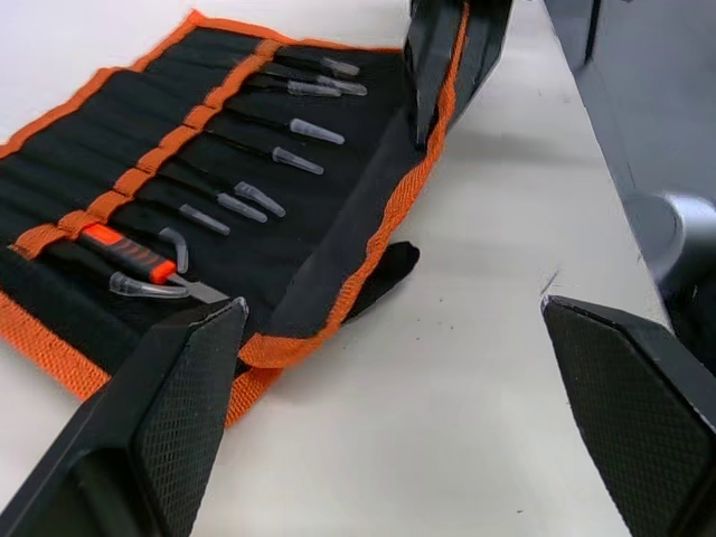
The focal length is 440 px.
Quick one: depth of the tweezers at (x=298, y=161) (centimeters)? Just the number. 20.6
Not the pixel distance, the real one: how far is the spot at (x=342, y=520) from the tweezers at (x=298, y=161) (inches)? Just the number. 5.8
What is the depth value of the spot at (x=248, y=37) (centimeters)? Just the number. 27.0
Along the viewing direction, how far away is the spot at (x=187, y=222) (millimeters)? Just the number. 187
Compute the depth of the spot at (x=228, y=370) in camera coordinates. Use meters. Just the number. 0.090
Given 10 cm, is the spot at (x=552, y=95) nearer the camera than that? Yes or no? no
